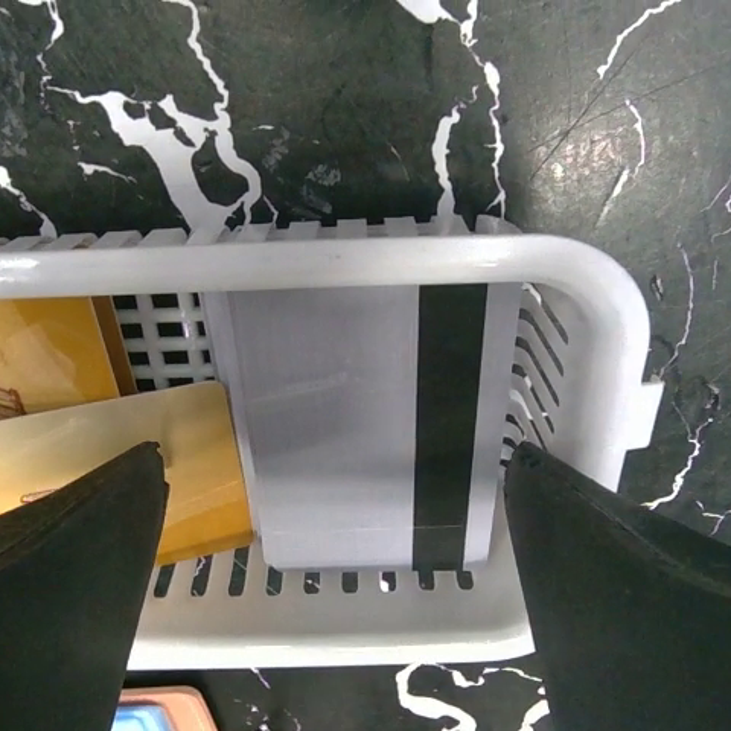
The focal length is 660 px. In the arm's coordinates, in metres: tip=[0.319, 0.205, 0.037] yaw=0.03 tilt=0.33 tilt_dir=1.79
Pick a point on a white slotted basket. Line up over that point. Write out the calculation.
White slotted basket: at (235, 616)
Going straight down, the gripper lands at: (334, 454)
Error right in the picture ~ -0.023 m
Error up in the picture ~ -0.041 m
Picture right, in the arm's axes = (cos(yaw), sin(yaw)) = (cos(0.03), sin(0.03)) = (1.000, 0.030)
Picture up, in the arm's axes = (-sin(yaw), cos(yaw)) = (-0.030, 1.000)
Move = error right * picture right + error up * picture up = -0.023 * (1.000, 0.030) + (-0.041) * (-0.030, 1.000) = (-0.022, -0.042) m
Target = tip + move = (0.319, 0.205) + (-0.022, -0.042) = (0.297, 0.163) m
Distance to move = sqrt((-0.022)**2 + (-0.042)**2) = 0.047 m
Lined up already (within 0.02 m)? 0.047 >= 0.02, so no
